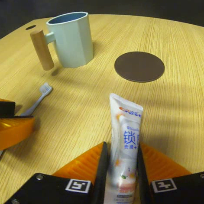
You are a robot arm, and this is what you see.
- width of the dark round coaster at (139, 66)?
- Around 8.9 centimetres across.
- Who is nearer to the camera, the white toothpaste tube at (125, 130) or the cup at (72, 39)?
- Going with the white toothpaste tube.
